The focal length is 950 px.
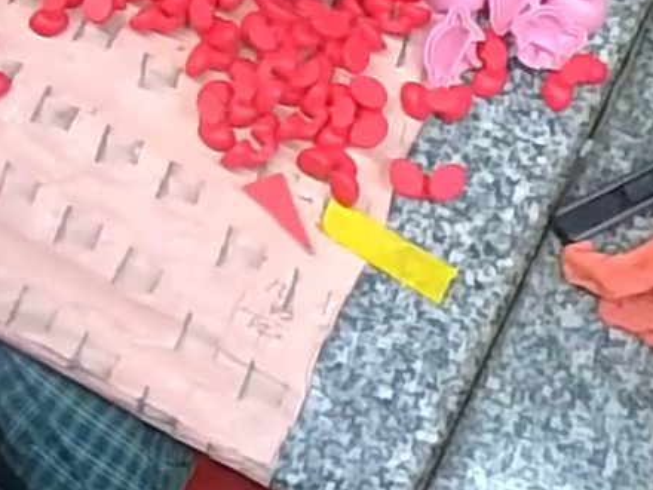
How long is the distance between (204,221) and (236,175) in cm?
2.5

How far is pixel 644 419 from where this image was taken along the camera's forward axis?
0.413m

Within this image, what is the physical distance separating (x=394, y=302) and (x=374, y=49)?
0.371 ft

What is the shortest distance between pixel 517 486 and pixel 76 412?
0.699ft

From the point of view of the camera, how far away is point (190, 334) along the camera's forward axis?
15.90 inches

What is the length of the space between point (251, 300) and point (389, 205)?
7.4 cm

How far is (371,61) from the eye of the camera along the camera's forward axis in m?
0.422

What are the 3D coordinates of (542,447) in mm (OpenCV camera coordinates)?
(90, 84, 408)

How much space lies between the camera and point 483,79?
1.398 ft

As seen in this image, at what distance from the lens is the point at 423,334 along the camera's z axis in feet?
1.344

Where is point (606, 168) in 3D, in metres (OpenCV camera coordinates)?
(0.127, -0.035, 0.434)

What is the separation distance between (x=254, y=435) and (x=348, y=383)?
0.145ft

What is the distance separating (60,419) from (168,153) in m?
0.149

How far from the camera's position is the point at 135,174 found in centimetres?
41.4

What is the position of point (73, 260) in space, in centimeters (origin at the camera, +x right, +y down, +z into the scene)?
(-11.0, 0.7, 40.9)

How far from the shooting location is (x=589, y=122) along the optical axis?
16.98 inches

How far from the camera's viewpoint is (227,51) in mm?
415

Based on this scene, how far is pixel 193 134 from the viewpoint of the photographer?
0.416m

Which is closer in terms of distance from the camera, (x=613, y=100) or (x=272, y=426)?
(x=272, y=426)
